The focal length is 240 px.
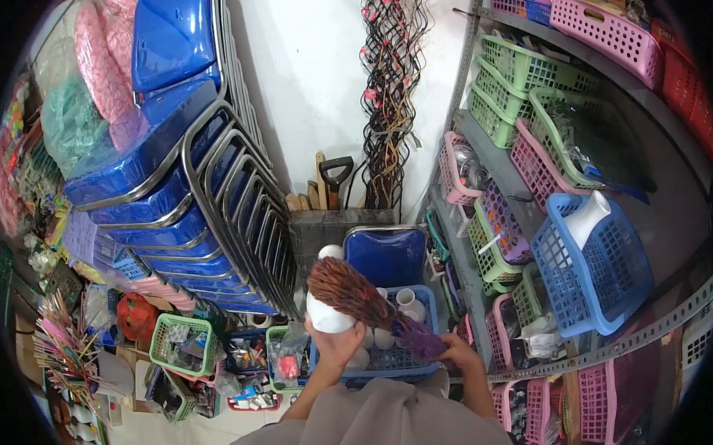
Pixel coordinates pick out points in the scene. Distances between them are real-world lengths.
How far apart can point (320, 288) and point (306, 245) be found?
73.9 cm

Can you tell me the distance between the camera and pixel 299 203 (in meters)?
1.054

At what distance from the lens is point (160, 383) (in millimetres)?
818

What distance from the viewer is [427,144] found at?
1.043 metres

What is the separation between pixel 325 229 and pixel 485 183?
2.246 ft

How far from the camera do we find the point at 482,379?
36.6 centimetres

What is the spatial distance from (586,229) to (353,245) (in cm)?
78.4

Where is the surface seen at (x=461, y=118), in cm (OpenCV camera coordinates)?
(40.5, -40.0, 80.7)

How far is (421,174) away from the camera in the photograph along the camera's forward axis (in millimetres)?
1197

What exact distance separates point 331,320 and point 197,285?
0.605 metres

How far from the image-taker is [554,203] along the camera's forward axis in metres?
0.360

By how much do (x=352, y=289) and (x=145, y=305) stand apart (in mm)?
1550

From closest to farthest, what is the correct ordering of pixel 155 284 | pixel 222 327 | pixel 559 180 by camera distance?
pixel 559 180, pixel 155 284, pixel 222 327

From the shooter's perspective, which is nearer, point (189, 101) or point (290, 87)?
point (189, 101)

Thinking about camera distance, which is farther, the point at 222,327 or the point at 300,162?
the point at 222,327

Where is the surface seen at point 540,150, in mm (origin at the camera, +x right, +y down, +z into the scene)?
(483, -187, 474)

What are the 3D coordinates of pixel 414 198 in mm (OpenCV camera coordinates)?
(324, -136, 1326)

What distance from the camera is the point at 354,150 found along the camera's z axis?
1.025m

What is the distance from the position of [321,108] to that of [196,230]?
0.669 m

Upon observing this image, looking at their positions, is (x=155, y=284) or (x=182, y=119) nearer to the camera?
(x=182, y=119)

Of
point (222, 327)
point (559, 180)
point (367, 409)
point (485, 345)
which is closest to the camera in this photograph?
point (367, 409)

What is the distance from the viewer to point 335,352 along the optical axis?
1.419 ft

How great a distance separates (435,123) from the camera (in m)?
0.962
